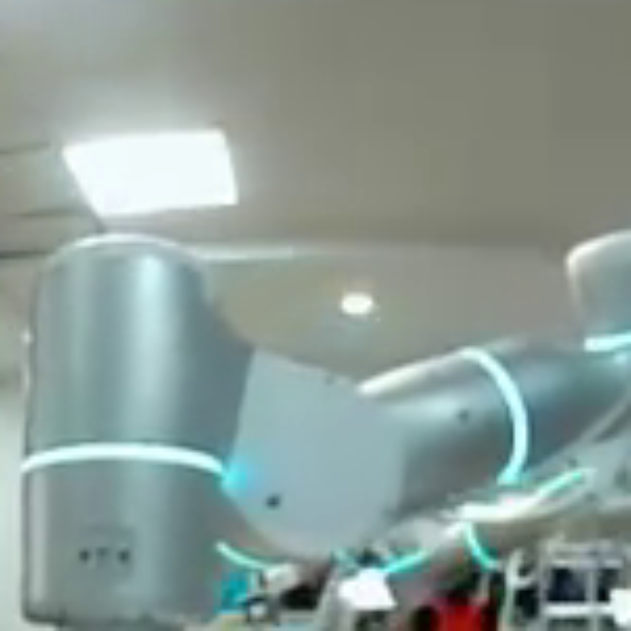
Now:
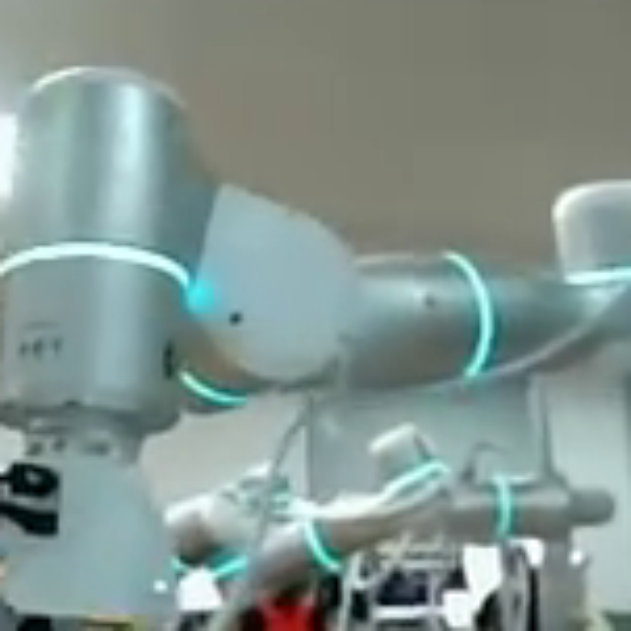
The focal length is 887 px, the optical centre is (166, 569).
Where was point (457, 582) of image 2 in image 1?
[619, 580]
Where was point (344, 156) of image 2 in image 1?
[497, 163]
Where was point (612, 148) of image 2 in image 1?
out of view
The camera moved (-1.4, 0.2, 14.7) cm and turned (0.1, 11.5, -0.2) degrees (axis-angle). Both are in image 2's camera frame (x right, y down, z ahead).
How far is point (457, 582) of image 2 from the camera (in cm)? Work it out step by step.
Match in image 1: (619, 580)
Lens distortion: too large to triangulate
Depth by eye ≈ 456.6 cm
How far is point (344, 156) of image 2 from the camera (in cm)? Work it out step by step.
Match in image 1: (497, 163)
Lens distortion: too large to triangulate
Depth by eye ≈ 305.5 cm
